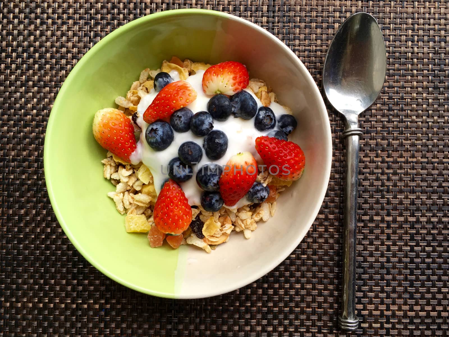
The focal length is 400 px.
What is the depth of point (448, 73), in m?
0.258
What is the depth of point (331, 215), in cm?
25.2
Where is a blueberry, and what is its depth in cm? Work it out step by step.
Position in the image: (159, 135)
Endpoints: (157, 150), (160, 120)
Size in the image = √((160 - 157)² + (150 - 120)²) = 30 px
Actual size ≈ 1.6 cm
Distance from the camera = focal length × actual size / size in the image = 400 × 1.6 / 30 = 21.3 cm
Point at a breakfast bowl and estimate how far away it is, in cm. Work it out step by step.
Position in the image: (86, 155)
Endpoints: (131, 288), (228, 16)
Size in the image = √((228 - 131)² + (288 - 16)²) = 289 px
Actual size ≈ 16.0 cm
Distance from the camera = focal length × actual size / size in the image = 400 × 16.0 / 289 = 22.1 cm
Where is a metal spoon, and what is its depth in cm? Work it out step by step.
Position in the image: (354, 98)
Endpoints: (347, 330), (359, 13)
Size in the image = √((359 - 347)² + (330 - 13)²) = 317 px
Actual size ≈ 19.6 cm
Distance from the camera = focal length × actual size / size in the image = 400 × 19.6 / 317 = 24.7 cm
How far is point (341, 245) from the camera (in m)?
0.252
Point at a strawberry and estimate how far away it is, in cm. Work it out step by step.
Position in the image: (172, 209)
Endpoints: (170, 179), (174, 233)
Size in the image = √((174 - 170)² + (233 - 179)²) = 54 px
Actual size ≈ 2.9 cm
Distance from the camera = focal length × actual size / size in the image = 400 × 2.9 / 54 = 21.5 cm
